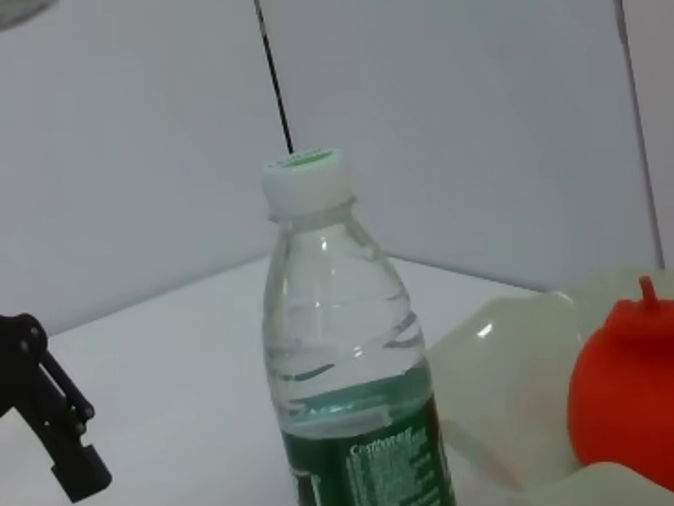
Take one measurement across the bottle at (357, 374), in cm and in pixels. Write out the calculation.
Physical span ≈ 5.8 cm
Endpoints: (271, 392), (426, 361)
Span in pixels = √((426 − 271)² + (392 − 361)²) = 158 px
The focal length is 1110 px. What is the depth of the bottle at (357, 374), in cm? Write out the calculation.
Depth = focal length × physical span / span in pixels = 1110 × 5.8 / 158 = 40.7 cm
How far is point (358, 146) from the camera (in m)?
0.877
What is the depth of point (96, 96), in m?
0.877
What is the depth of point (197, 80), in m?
0.918
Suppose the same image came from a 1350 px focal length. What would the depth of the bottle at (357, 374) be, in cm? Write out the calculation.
Depth = focal length × physical span / span in pixels = 1350 × 5.8 / 158 = 49.6 cm
